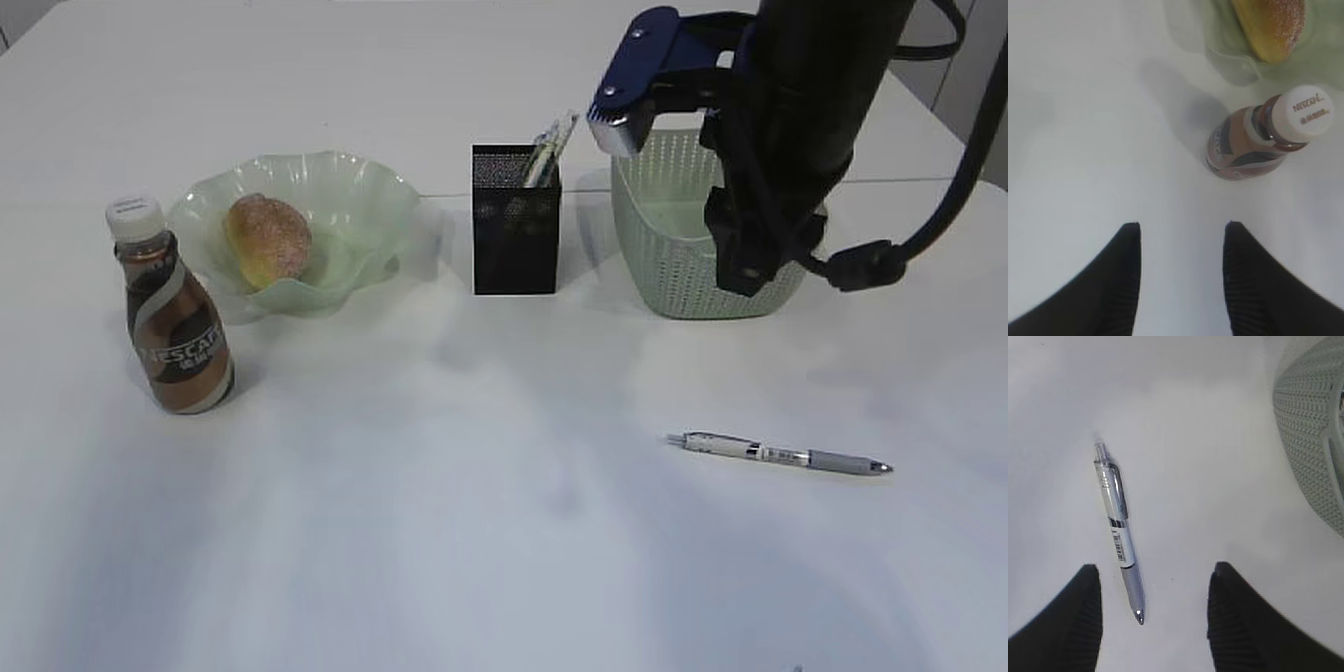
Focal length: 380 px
(1) Calculate the distance from point [1170, 600] to the pen at [1119, 528].
(a) 4.5 cm
(b) 15.2 cm
(c) 8.3 cm
Solution: (c) 8.3 cm
(2) Which of the pen at [1119, 528] and point [1188, 647] is at the front, depth-wise?
(a) point [1188, 647]
(b) the pen at [1119, 528]
Solution: (b) the pen at [1119, 528]
(3) At what distance from the camera does point [1279, 347] appear?
(a) 27.7 cm
(b) 13.3 cm
Solution: (a) 27.7 cm
